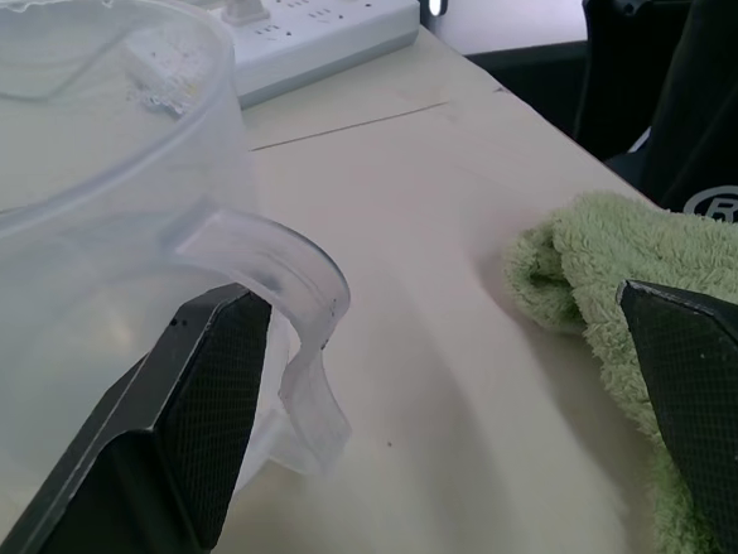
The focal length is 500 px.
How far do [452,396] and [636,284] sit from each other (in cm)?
7.4

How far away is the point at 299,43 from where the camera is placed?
0.301 meters

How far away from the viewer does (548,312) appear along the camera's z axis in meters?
0.168

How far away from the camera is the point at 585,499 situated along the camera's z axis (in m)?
0.134

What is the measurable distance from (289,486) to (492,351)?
0.254 feet

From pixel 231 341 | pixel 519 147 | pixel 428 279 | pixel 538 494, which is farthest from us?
pixel 519 147

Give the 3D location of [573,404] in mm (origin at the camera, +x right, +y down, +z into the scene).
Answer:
(63, 39, 154)

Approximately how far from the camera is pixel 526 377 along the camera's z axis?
160 mm

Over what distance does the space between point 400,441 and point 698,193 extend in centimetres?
30.5

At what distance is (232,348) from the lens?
0.075m

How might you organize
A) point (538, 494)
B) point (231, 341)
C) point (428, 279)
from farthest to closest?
point (428, 279) → point (538, 494) → point (231, 341)

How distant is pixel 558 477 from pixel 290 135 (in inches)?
8.08

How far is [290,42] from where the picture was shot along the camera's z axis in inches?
11.87

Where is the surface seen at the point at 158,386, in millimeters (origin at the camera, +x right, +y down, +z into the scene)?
(-26, 13, 61)

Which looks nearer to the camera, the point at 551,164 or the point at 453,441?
the point at 453,441

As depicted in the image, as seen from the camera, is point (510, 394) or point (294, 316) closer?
point (294, 316)

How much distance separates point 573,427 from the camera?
0.148m

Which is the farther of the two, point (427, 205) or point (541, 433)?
point (427, 205)

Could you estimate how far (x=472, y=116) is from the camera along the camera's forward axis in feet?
0.944

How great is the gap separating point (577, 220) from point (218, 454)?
137 millimetres

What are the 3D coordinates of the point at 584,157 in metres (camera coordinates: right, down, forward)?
(0.111, -0.062, 0.254)

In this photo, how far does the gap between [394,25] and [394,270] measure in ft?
0.727

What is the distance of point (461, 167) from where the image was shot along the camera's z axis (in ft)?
0.818
